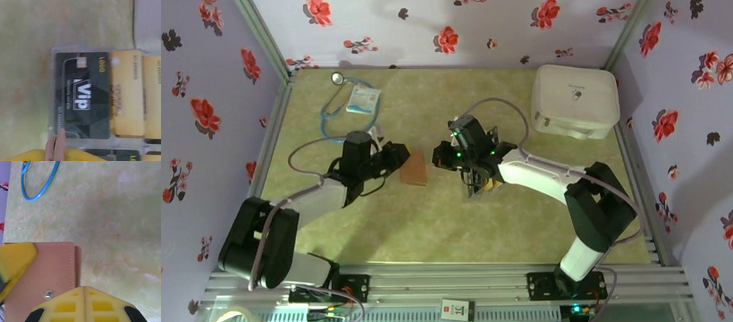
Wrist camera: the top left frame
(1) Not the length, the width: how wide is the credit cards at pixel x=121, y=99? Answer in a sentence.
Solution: That'd be about 0.031 m.
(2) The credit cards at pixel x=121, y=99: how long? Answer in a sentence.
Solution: It's about 0.087 m long.
